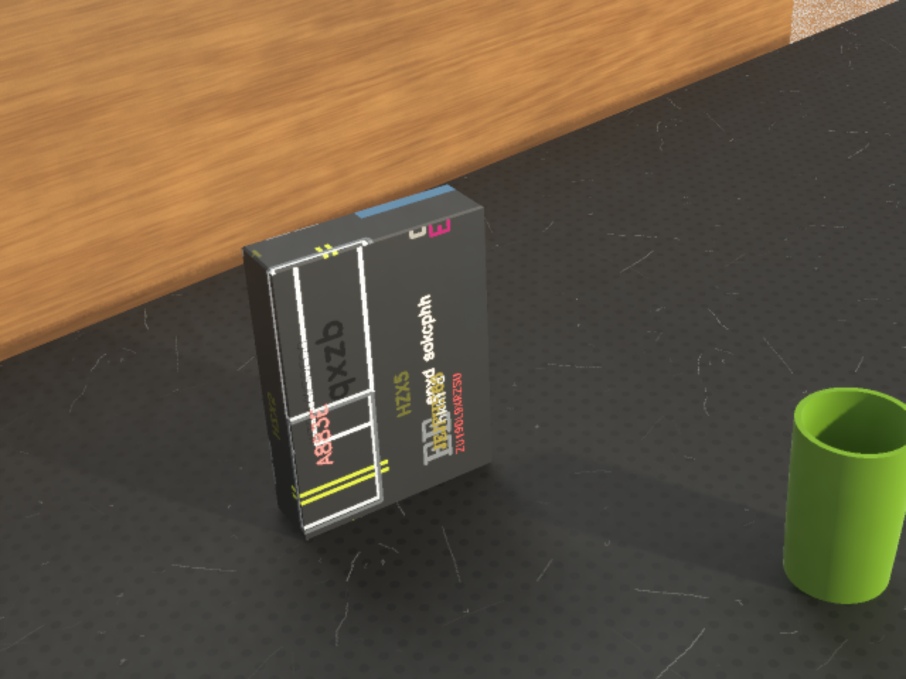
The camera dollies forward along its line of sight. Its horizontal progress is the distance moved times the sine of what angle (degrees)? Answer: 59
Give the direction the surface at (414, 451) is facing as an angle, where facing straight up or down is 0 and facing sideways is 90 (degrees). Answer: 90
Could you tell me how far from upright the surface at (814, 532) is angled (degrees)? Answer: 2
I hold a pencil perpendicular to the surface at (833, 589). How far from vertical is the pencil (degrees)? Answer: 87
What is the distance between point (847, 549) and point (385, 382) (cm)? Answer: 17.4
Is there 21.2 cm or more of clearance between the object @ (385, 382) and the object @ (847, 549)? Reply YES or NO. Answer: NO
